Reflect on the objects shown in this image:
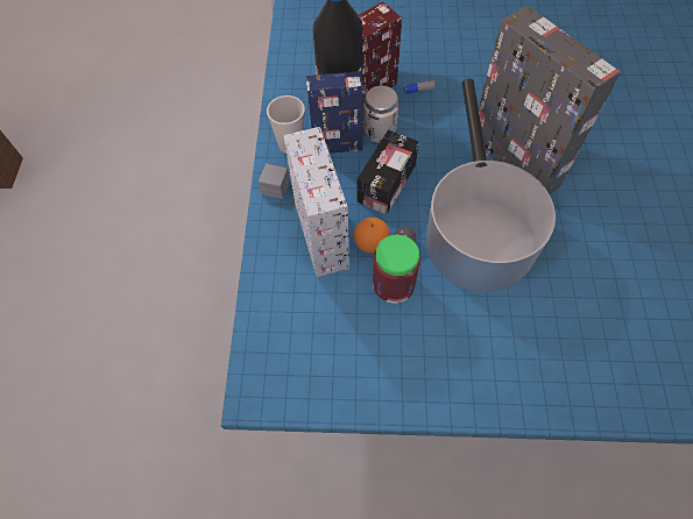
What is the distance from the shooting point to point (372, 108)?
1.091m

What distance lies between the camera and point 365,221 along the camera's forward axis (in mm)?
1020

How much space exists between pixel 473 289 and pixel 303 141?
385mm

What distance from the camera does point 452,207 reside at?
1092 mm

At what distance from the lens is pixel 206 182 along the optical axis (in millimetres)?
1997

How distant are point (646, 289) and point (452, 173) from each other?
388mm

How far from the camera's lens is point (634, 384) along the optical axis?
0.935 m

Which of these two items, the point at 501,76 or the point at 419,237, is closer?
the point at 501,76

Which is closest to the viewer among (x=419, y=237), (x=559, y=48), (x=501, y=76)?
(x=559, y=48)

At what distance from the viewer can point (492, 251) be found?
1.046 metres

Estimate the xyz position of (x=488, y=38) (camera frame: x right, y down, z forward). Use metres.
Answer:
(0.320, -0.497, 1.305)

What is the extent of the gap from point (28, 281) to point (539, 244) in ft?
5.198

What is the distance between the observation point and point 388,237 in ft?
3.055

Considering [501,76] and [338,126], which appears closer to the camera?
[501,76]

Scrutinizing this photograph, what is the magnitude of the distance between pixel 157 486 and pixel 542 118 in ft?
4.287

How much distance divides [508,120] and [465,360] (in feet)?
1.413

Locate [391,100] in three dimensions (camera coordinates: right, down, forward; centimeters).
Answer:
(8.6, -30.1, 109.3)

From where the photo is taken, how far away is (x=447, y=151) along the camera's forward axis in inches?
45.61

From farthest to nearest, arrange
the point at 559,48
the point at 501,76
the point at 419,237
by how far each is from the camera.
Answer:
the point at 419,237, the point at 501,76, the point at 559,48

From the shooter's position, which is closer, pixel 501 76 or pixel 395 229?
pixel 501 76

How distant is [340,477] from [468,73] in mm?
1057

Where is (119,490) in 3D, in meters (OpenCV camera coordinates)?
(-0.602, 0.613, 1.532)

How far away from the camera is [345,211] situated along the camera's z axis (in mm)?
869
